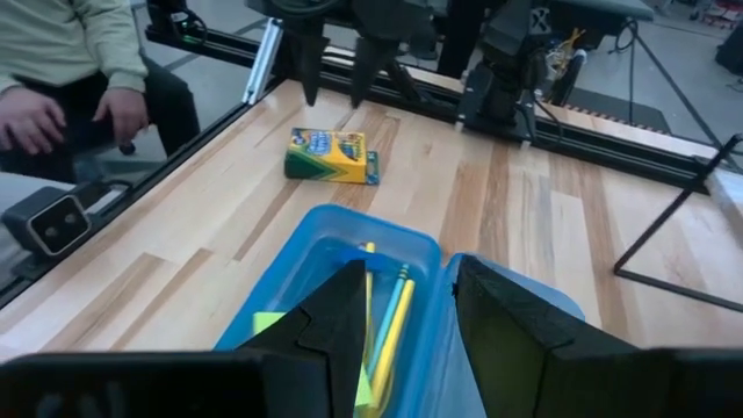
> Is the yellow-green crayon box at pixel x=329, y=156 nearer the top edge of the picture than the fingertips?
Yes
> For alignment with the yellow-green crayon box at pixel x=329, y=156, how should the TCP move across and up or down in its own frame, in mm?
Left: 67 millimetres, then down: 42 millimetres
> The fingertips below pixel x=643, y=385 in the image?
No
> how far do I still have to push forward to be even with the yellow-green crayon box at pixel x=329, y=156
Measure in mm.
351 millimetres
